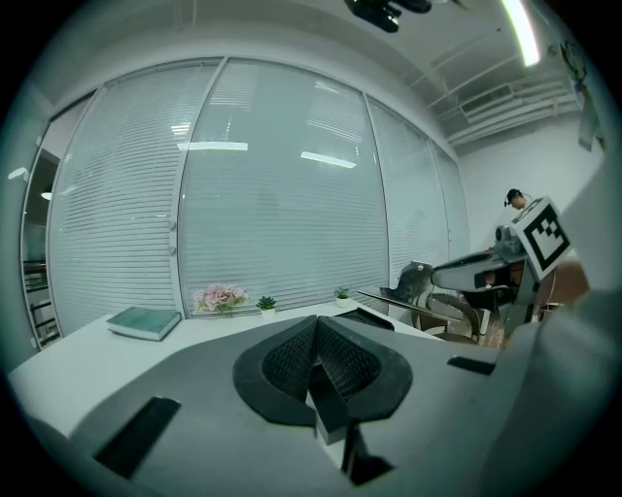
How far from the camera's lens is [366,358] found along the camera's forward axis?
5.7 centimetres

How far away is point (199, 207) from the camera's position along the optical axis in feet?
1.608

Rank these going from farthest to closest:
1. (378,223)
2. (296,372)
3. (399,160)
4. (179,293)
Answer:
(399,160) → (378,223) → (179,293) → (296,372)

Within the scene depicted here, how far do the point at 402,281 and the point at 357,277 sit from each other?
0.568 metres

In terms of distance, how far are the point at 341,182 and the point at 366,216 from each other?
0.236 metres

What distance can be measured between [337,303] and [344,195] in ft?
1.764

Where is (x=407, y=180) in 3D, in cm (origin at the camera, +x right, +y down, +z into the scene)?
(75.2, -54.0, 98.7)

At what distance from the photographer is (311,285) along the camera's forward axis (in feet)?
2.163

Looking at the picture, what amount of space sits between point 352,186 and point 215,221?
69.4 centimetres

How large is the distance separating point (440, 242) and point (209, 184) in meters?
1.809

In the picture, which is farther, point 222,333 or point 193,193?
point 193,193

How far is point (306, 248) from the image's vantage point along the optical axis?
0.655 m

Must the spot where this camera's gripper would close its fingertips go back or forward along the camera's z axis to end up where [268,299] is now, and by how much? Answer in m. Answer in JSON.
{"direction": "forward", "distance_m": 0.422}

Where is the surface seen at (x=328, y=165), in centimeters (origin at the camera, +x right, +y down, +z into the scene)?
(7.9, -43.4, 71.0)

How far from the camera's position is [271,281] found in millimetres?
594

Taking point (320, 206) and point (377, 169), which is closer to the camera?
point (320, 206)

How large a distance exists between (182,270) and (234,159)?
1.675 feet

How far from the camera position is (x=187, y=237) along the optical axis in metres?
0.471

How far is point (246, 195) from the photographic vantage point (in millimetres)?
562

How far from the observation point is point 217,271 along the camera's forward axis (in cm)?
51.4

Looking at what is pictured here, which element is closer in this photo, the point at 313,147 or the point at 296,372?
the point at 296,372

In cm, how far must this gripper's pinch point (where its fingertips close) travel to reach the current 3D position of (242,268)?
52.9

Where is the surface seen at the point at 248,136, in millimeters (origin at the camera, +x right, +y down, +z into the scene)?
(-303, -526, 559)

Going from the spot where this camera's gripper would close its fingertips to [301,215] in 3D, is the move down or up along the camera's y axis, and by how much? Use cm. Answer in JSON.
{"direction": "up", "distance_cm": 20.2}

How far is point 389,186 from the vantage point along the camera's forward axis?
884mm

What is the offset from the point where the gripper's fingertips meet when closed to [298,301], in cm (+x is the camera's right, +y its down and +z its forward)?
(-7.1, 18.8, 52.5)

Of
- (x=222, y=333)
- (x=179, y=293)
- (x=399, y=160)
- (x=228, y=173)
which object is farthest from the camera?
(x=399, y=160)
